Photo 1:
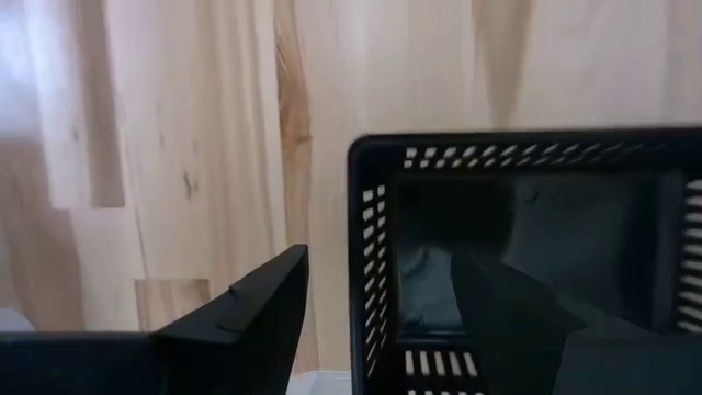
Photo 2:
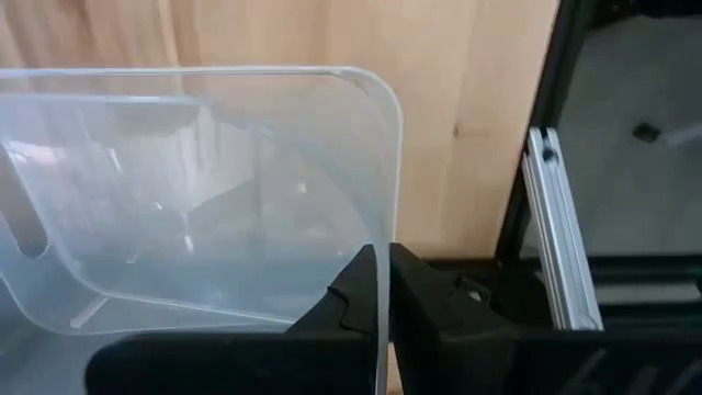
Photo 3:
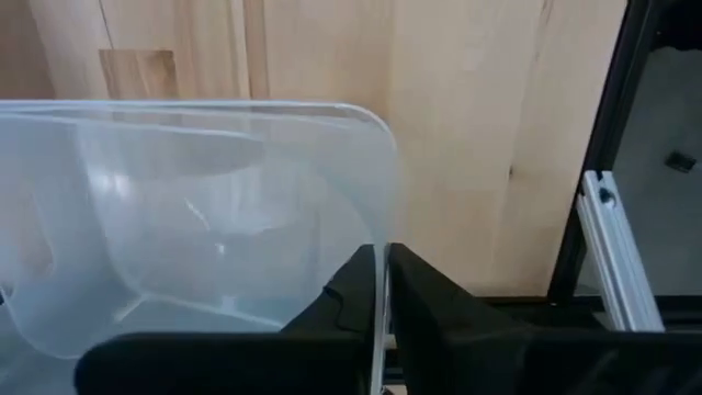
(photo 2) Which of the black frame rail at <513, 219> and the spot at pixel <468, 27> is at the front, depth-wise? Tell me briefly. Looks like the spot at pixel <468, 27>.
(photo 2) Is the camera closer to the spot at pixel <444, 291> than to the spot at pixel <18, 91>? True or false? True
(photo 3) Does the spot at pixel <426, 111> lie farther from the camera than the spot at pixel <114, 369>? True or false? True
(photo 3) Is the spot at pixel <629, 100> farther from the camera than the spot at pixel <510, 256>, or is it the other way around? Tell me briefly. the spot at pixel <510, 256>
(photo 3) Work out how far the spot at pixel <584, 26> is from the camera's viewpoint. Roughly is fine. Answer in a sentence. It's 0.22 meters away.
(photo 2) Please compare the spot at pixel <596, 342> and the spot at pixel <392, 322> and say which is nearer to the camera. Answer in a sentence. The spot at pixel <596, 342> is nearer the lens.
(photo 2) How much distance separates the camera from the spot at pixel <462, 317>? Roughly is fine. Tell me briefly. Estimated at 0.06 meters.
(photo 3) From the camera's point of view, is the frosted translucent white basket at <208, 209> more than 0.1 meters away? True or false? True
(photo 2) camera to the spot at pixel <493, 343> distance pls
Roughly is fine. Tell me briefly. Roughly 0.04 meters from the viewpoint.
